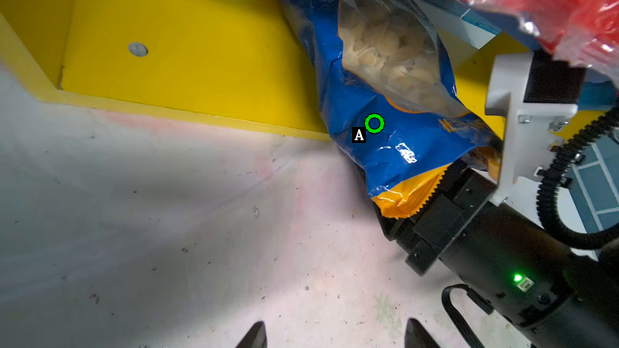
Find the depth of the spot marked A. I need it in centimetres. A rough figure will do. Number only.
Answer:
14
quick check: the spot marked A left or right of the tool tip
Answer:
right
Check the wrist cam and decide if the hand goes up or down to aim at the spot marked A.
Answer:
up
